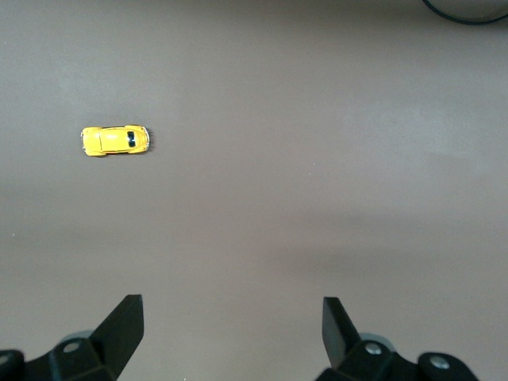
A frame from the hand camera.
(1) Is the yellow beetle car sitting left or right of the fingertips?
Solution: Left, I think.
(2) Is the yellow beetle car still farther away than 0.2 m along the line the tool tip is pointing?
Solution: Yes
